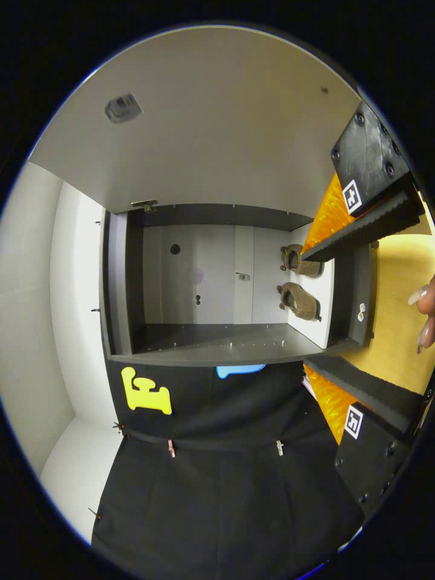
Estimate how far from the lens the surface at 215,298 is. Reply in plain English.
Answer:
Depth: 69.4 cm.
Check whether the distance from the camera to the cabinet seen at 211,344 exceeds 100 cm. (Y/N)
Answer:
N
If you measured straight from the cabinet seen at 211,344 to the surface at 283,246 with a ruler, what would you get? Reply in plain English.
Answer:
46.3 cm
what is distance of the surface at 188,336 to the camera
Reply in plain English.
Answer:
Maybe 56.9 cm.
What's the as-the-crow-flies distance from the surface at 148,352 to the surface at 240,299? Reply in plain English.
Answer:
Straight line: 40.4 cm.
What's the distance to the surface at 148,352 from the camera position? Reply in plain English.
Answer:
Close to 43.8 cm.
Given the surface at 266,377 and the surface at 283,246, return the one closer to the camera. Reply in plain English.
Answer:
The surface at 283,246 is the nearer one.
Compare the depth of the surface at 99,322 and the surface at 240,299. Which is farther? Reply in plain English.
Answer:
The surface at 99,322, it's more distant.
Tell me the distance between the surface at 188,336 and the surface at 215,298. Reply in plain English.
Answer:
It's about 18.8 cm.
